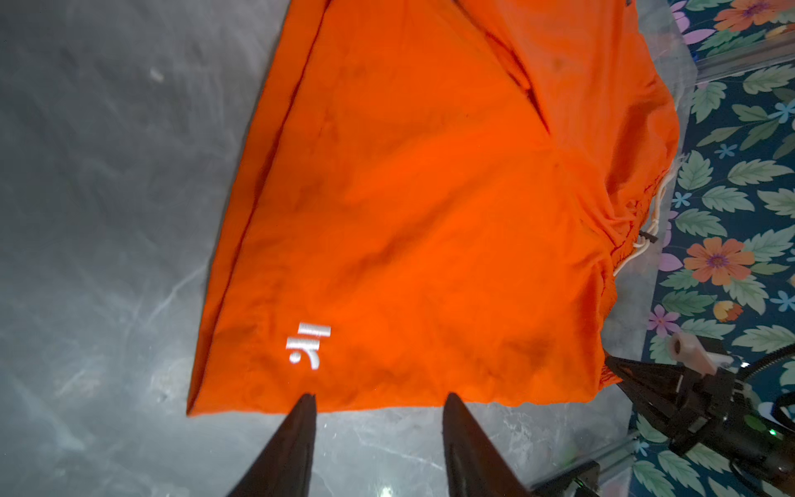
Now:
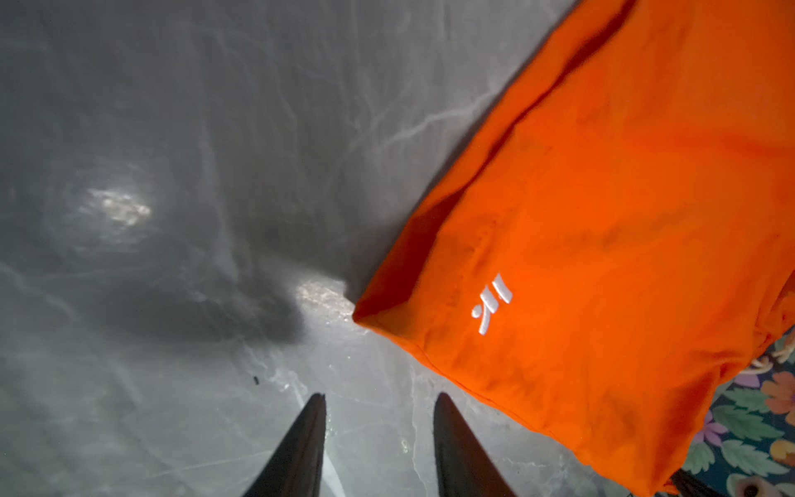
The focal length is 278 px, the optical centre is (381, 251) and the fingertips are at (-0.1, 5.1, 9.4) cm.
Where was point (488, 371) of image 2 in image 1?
[342, 388]
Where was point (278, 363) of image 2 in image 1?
[150, 484]
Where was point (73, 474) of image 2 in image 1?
out of view
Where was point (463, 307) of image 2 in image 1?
[278, 361]
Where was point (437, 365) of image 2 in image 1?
[278, 409]
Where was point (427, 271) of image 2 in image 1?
[210, 361]
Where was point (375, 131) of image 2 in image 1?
[138, 316]
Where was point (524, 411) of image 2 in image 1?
[404, 398]
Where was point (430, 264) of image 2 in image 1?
[212, 356]
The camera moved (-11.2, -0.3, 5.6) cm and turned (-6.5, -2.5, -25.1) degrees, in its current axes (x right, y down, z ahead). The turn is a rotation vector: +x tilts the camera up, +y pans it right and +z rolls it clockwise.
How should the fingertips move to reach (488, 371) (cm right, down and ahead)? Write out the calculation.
Same point in image 1: (342, 388)
Lens distortion: small
Corrected for the turn = (342, 388) rotated by (6.5, 2.5, 25.1) degrees = (310, 326)
Disparity in x = 310 - 488 = -178 px
Pixels from centre = 310 - 381 = -71 px
Depth = (focal length · move right - pixels from centre · move ahead) / disparity = (278 · (-11.2) - (-71) · 5.6) / (-178) = (-3113.6 - (-397.6)) / (-178) = -2716 / (-178) = 15.3 cm
Right of the camera ≈ 5.9 cm
Down from the camera ≈ 6.2 cm
Offset = (right, down, depth) - fingertips = (5.9, 6.2, 15.3) - (-0.1, 5.1, 9.4) = (6.0, 1.1, 5.9) cm
Between the fingers? no
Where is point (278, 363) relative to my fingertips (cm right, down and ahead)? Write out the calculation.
Same point in image 1: (150, 484)
Lens distortion: small
Corrected for the turn = (150, 484) rotated by (6.5, 2.5, 25.1) degrees = (120, 326)
Disparity in x = 120 - 278 = -158 px
Pixels from centre = 120 - 381 = -261 px
Depth = (focal length · move right - pixels from centre · move ahead) / disparity = (278 · (-11.2) - (-261) · 5.6) / (-158) = (-3113.6 - (-1461.6)) / (-158) = -1652 / (-158) = 10.5 cm
Right of the camera ≈ -3.9 cm
Down from the camera ≈ 3.9 cm
Offset = (right, down, depth) - fingertips = (-3.9, 3.9, 10.5) - (-0.1, 5.1, 9.4) = (-3.8, -1.2, 1.1) cm
Between the fingers? maybe
